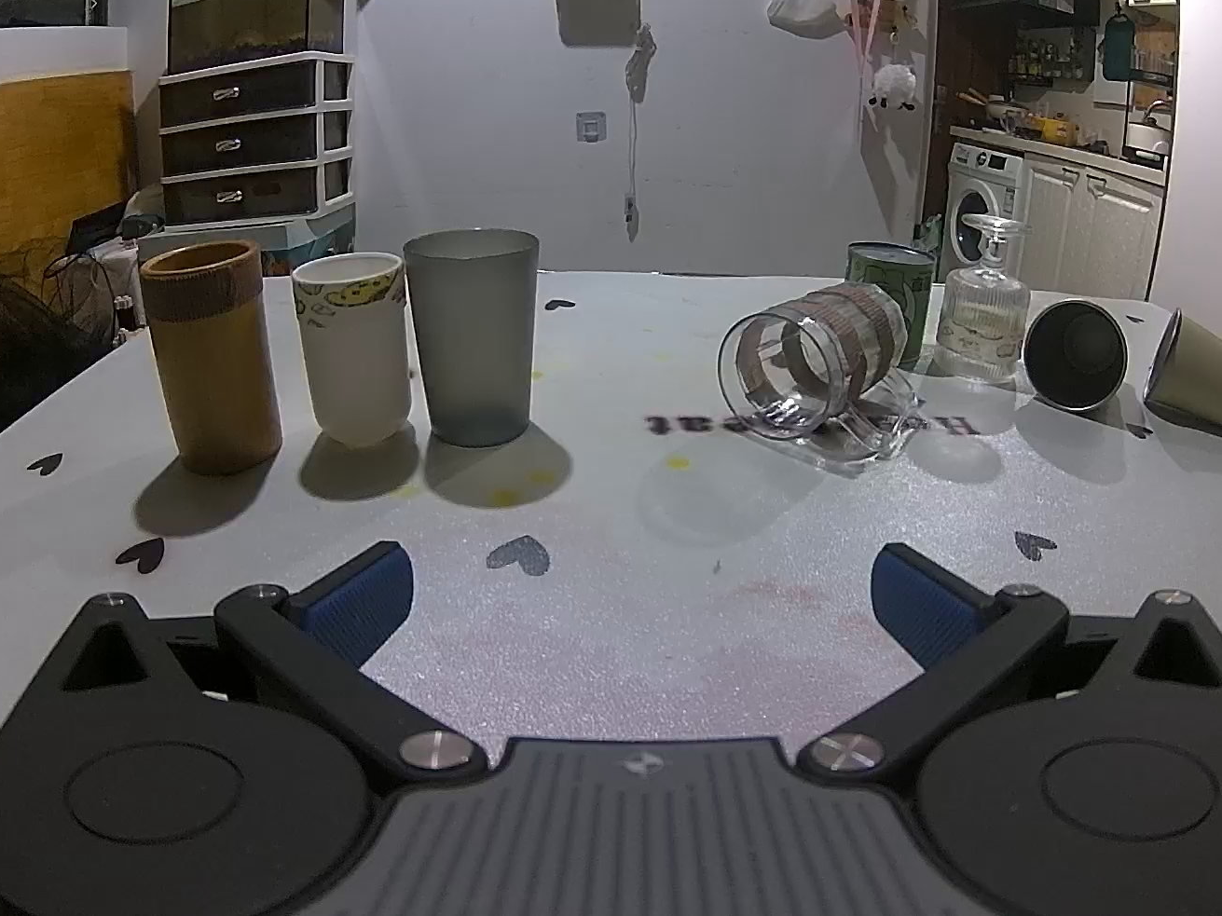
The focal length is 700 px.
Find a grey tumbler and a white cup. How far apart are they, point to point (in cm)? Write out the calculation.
Grey tumbler: at (476, 335), depth ≈ 35.3 cm
White cup: at (355, 348), depth ≈ 34.0 cm
Offset across the image ≈ 6.4 cm
Depth offset = 35.3 − 34.0 = 1.3 cm
Straight-line distance = √(offset across the image² + depth offset²) = √(6.4² + 1.3²) = 6.5 cm
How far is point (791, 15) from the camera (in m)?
1.110
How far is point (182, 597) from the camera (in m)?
0.239
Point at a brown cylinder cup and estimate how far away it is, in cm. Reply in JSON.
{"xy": [212, 357], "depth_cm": 30.5}
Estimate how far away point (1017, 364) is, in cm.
51.8
